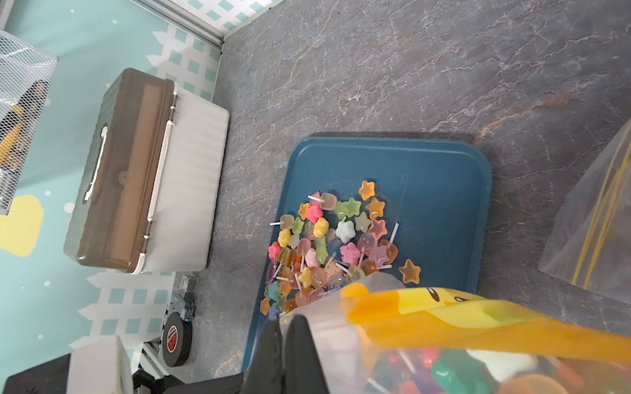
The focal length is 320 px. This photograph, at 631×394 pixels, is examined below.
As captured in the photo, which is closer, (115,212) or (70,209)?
(115,212)

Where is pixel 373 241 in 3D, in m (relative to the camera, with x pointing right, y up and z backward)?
(0.060, -0.043, -0.361)

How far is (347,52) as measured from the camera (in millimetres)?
462

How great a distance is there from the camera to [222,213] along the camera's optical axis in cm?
61.2

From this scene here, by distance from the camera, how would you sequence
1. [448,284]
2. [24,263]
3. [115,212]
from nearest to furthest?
[448,284] < [115,212] < [24,263]

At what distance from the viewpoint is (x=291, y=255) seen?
0.443 m

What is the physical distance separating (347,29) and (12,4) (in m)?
0.611

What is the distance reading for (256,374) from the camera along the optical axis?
0.247 feet

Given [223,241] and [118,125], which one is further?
[223,241]

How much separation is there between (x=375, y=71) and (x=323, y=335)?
363mm

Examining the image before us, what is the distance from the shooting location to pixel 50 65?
1.534 ft

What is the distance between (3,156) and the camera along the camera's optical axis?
0.433 m

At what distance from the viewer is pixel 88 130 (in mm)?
624

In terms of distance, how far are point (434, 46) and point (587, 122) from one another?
0.539ft

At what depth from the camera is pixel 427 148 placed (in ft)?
1.148

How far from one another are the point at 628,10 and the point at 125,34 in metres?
0.820

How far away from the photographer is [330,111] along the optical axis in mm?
465

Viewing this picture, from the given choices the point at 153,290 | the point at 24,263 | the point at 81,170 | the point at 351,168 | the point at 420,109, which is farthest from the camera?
the point at 153,290

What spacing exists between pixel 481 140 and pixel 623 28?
0.398 feet

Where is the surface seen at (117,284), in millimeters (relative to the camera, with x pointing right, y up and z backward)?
(-438, -178, -682)

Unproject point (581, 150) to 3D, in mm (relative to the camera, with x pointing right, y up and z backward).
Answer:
(204, 36, -272)

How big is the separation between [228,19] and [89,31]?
0.315m
